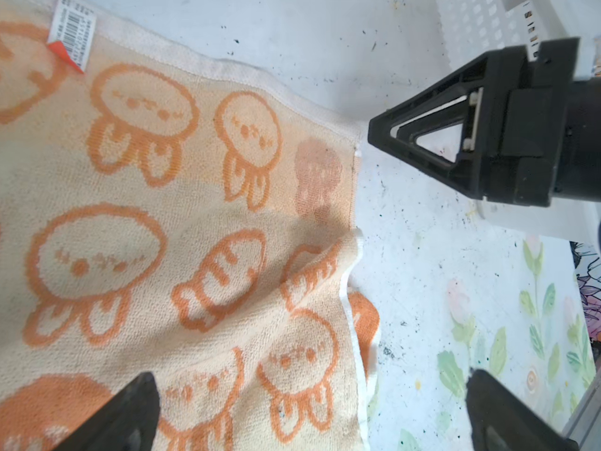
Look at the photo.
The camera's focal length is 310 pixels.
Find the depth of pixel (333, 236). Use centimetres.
22.7 cm from the camera.
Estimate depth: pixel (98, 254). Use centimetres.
15.4 cm from the camera.
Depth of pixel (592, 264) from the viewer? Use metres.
0.509 m or so.
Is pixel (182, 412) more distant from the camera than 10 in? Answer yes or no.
No.
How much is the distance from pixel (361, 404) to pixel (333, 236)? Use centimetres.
Around 11.1 cm.
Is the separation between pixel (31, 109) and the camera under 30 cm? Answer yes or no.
Yes.
